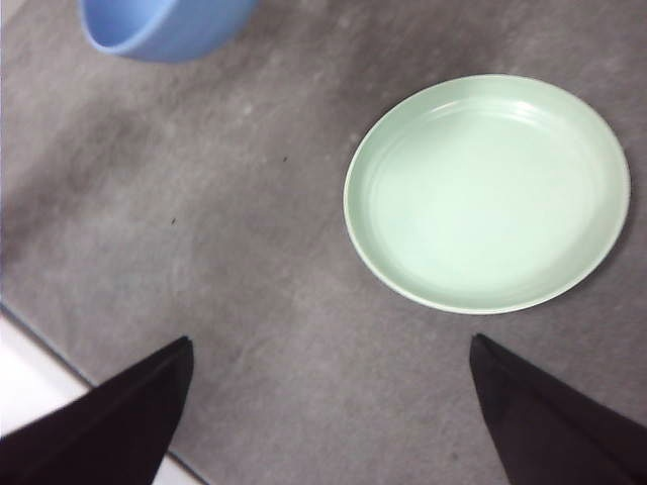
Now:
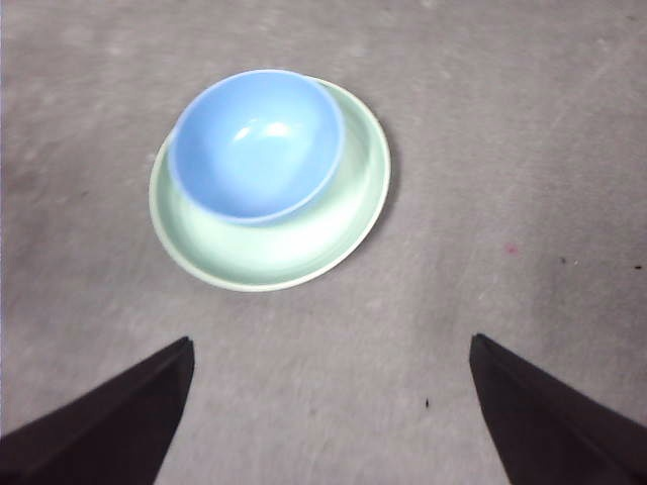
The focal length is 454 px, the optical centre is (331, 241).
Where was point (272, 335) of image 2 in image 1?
[429, 357]
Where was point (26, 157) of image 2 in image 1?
[244, 111]
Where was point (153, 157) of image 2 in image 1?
[356, 138]
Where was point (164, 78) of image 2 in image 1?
[385, 59]
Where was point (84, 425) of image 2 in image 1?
on the gripper
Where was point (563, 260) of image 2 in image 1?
out of view
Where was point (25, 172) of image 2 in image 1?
[240, 125]
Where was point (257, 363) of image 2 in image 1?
[406, 379]
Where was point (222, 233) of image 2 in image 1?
[404, 233]
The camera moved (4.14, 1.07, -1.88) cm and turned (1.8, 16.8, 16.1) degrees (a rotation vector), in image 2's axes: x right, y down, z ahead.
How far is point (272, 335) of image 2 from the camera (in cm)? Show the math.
Match in image 1: (429, 357)
Lens distortion: small
Corrected for the turn = (429, 357) rotated by (-1.8, -16.8, -16.1) degrees = (326, 356)
Shift in x = 326 − 272 = 54 px
Pixels from centre = 326 − 331 = -5 px
Depth = (focal length × move right − pixels from centre × move ahead) ÷ shift = (454 × 4.14 − (-5) × (-1.88)) ÷ 54 = (1879.56 − 9.4) ÷ 54 = 1870.16 ÷ 54 = 34.6 cm
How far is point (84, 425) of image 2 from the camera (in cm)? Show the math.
Match in image 1: it moves with the camera, so can't triangulate
Estimated depth ≈ 7.9 cm
